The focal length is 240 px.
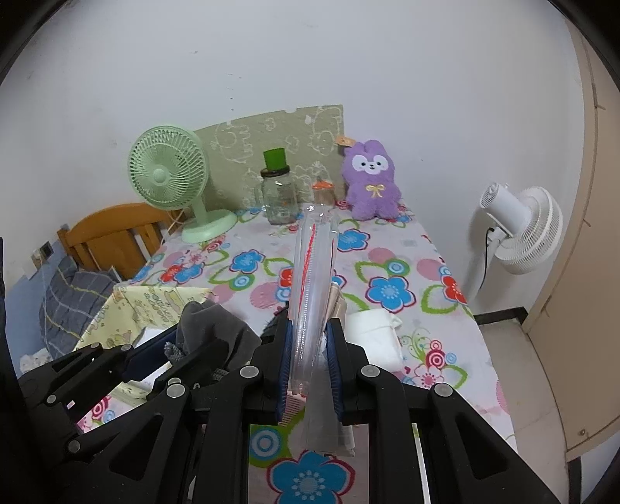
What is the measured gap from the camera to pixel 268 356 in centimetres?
9.0

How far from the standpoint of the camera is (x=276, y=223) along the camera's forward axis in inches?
23.79

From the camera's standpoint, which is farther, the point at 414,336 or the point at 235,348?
the point at 414,336

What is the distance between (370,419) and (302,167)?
2.218ft

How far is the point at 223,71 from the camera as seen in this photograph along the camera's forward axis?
0.475 metres

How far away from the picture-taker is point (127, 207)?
0.701 metres

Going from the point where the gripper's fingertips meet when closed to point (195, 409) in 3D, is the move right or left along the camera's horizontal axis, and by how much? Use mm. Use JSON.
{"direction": "left", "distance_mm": 38}

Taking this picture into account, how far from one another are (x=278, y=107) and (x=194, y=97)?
10.49 inches

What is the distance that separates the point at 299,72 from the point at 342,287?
564 millimetres

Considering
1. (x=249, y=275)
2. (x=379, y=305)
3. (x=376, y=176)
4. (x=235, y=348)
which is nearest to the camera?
(x=235, y=348)

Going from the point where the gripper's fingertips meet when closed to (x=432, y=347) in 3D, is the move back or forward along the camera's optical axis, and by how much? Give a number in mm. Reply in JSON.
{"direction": "forward", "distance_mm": 143}

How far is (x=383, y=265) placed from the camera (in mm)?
423

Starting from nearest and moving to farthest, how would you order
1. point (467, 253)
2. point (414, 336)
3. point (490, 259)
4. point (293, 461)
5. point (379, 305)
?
point (293, 461)
point (414, 336)
point (379, 305)
point (490, 259)
point (467, 253)

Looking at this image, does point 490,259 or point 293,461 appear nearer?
point 293,461

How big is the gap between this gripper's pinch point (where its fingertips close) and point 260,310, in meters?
0.255

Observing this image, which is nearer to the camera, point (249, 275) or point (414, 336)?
point (414, 336)

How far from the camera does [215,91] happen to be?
0.513 m

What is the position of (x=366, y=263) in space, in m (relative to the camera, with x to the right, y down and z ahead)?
(0.109, -0.004, 0.434)

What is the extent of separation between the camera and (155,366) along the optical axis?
11.4 centimetres

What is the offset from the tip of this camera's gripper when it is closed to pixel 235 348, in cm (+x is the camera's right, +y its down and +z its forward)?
(-4.6, 1.5, 1.0)

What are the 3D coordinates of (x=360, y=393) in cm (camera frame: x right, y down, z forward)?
(1.8, 4.4, 7.3)

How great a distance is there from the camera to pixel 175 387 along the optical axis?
2.60 inches

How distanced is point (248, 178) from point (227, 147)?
0.394 feet

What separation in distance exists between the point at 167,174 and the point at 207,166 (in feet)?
0.314

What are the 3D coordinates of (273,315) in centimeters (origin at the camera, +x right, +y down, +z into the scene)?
(-5.3, 7.5, 36.0)

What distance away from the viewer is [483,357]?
0.238 metres

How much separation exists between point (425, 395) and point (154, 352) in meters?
0.141
